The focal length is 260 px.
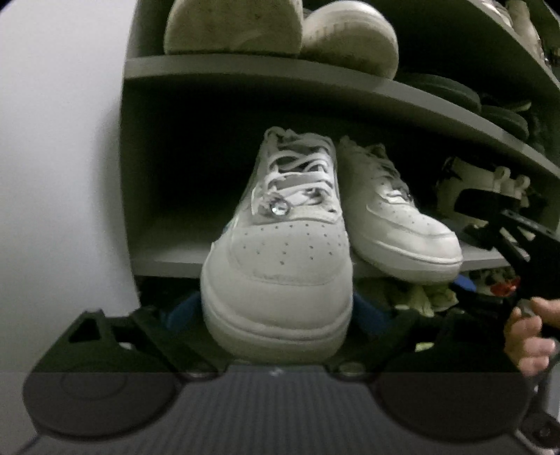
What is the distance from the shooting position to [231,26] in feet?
0.431

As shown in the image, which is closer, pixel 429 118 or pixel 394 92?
pixel 394 92

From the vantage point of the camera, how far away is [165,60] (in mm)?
157

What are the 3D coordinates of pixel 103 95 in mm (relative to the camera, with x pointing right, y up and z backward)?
(-130, 102, -141)

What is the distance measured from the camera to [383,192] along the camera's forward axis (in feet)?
0.759

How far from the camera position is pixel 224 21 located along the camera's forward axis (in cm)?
12.6

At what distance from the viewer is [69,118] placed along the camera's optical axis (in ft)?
0.379

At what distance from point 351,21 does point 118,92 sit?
7.55 inches

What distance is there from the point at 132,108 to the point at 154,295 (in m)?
0.196

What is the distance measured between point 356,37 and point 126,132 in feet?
0.672

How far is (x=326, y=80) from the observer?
7.17 inches

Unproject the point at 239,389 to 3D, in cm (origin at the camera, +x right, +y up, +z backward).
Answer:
(-0.9, -3.6, -5.2)

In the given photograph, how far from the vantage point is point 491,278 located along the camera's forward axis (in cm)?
36.4

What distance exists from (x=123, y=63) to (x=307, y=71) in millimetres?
151

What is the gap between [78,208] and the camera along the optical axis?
0.142 metres

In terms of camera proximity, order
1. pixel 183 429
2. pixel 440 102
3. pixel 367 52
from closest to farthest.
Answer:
pixel 183 429 → pixel 367 52 → pixel 440 102

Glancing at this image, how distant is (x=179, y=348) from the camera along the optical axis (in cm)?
6.9

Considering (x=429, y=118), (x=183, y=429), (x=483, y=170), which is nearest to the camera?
(x=183, y=429)

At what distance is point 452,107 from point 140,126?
30.9 cm

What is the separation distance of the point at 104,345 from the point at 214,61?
19.7 cm

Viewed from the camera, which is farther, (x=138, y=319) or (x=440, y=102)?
(x=440, y=102)

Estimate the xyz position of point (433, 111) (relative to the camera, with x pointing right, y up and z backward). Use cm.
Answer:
(14.8, 11.6, -19.8)

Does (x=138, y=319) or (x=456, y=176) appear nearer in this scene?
(x=138, y=319)
